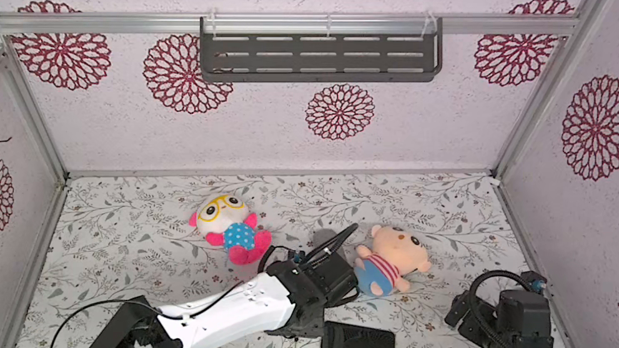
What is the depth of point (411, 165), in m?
1.278
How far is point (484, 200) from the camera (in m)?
1.177
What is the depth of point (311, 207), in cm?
117.2
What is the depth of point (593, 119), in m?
0.946
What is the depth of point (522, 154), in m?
1.197
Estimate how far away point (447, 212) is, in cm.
115.7
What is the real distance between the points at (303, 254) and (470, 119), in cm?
64.3
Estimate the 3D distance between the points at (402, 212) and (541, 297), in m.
0.539
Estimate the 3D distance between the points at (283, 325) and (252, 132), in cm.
68.7
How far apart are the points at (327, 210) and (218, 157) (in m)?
0.328
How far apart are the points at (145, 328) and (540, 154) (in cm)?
104.6
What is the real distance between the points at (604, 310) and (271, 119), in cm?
81.6
